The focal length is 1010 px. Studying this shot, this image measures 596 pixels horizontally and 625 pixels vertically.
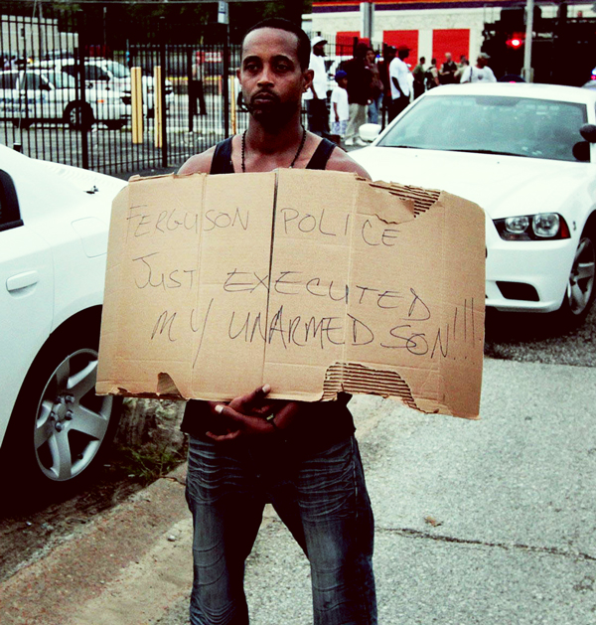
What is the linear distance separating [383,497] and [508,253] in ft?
9.09

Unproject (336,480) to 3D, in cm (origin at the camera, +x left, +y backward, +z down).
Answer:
(-9, -228, 38)

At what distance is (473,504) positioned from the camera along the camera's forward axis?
4.23m

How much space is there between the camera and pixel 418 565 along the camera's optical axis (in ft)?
12.1

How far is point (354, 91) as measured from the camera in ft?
63.1

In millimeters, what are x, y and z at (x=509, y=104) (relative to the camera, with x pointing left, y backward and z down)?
(-1722, -8234, -1694)

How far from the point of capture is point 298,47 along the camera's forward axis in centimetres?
232

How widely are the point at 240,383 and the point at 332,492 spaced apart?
0.34 meters

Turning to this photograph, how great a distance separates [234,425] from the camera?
217cm

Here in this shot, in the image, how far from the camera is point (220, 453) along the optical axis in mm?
2270

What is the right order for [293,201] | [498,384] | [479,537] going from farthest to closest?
[498,384]
[479,537]
[293,201]

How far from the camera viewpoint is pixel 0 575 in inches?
141

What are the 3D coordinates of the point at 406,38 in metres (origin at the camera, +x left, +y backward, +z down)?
(-6.02, -55.88, -15.18)

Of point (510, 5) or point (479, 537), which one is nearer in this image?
point (479, 537)

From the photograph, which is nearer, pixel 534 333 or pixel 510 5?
pixel 534 333

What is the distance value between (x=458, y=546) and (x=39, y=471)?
1.66 meters

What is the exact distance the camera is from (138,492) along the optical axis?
167 inches

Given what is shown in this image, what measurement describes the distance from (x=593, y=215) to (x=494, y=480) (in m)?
3.43

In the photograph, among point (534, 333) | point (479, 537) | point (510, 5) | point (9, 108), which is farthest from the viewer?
point (510, 5)

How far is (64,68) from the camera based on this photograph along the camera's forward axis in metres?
12.6

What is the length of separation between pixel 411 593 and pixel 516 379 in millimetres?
2797

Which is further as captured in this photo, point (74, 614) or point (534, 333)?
point (534, 333)

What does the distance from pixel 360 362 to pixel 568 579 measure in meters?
1.86
